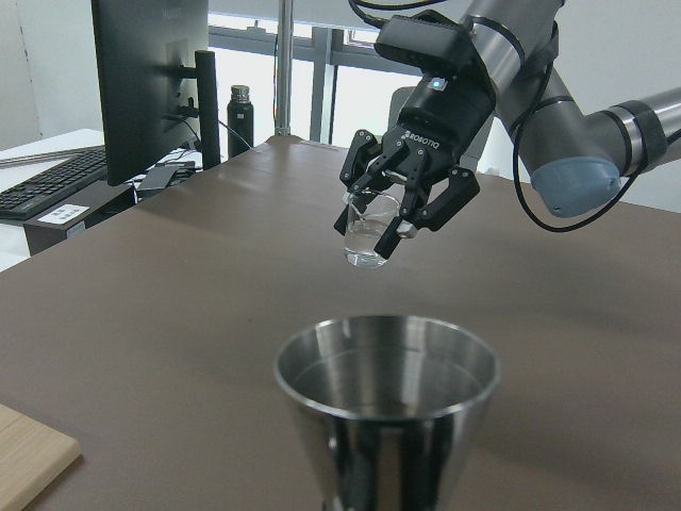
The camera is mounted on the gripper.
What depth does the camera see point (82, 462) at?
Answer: 0.420 m
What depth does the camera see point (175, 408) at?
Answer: 0.483 m
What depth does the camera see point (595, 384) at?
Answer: 0.569 m
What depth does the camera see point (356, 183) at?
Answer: 0.477 m
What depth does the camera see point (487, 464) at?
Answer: 0.457 m
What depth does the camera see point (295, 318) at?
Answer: 0.629 m
